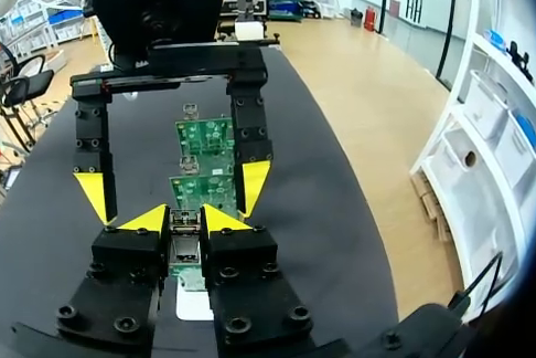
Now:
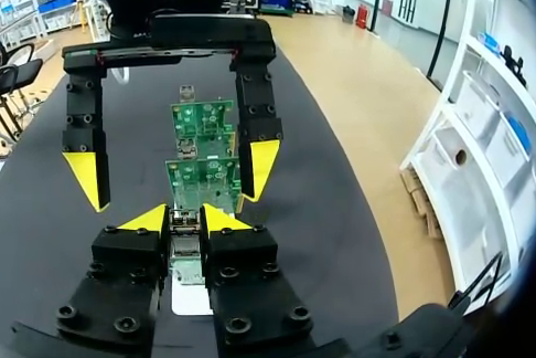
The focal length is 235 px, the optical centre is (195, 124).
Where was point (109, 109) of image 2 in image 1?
[119, 122]
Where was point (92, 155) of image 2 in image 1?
[99, 175]
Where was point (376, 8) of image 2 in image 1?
[383, 9]
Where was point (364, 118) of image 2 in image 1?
[374, 122]
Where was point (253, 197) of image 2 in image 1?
[245, 213]
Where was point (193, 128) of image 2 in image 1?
[198, 144]
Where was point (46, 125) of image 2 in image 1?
[58, 137]
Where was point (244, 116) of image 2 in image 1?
[237, 139]
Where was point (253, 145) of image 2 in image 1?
[244, 166]
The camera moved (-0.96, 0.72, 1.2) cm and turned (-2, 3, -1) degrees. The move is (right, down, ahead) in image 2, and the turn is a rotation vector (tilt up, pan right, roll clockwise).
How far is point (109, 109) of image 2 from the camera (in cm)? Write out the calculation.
Match in image 1: (119, 122)
Lens distortion: small
Without the rotation = (119, 122) rotated by (2, -3, 1) degrees = (105, 112)
Shift in x = 105 − 109 = -4 px, too small to triangulate
Depth ≈ 49.3 cm
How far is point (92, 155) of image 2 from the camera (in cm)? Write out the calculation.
Match in image 1: (99, 175)
Lens distortion: too large to triangulate
Depth ≈ 12.5 cm
